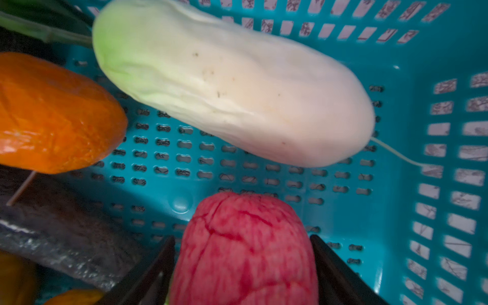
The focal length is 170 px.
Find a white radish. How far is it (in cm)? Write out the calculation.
Pixel: (238, 92)
Endpoints: (92, 33), (372, 133)
Apparent size = √((372 − 92)² + (133 − 33)²) = 297 px
Physical size ≈ 12.9 cm
Distance = focal length × physical size / apparent size = 170 × 12.9 / 297 = 7.4 cm
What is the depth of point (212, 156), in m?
0.118
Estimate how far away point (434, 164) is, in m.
0.096
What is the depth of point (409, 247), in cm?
10.4
